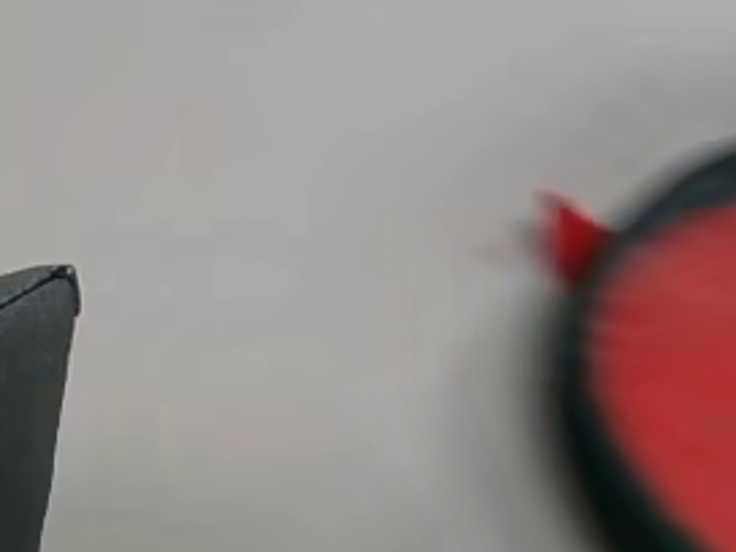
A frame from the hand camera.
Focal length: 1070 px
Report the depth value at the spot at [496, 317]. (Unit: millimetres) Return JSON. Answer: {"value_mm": 246}
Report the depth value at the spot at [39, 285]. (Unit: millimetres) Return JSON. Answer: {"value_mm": 96}
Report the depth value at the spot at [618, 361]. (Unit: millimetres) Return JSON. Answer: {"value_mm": 219}
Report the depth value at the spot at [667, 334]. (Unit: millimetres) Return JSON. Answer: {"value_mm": 225}
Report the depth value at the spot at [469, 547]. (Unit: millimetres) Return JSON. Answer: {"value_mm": 202}
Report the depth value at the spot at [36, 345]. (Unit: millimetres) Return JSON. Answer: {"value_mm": 93}
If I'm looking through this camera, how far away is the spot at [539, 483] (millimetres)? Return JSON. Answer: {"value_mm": 213}
